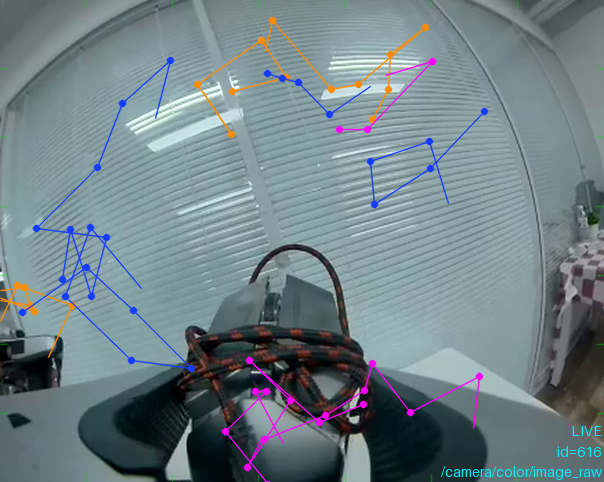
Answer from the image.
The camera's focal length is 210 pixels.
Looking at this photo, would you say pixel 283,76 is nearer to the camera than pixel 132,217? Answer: No
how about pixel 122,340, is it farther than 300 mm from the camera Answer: Yes
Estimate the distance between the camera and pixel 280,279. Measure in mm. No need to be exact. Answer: About 551 mm
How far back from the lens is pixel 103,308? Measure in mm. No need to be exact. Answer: About 458 mm
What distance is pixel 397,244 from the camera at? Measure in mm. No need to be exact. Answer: About 616 mm
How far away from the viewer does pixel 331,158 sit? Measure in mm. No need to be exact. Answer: About 593 mm
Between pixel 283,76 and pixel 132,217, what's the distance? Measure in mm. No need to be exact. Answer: About 640 mm
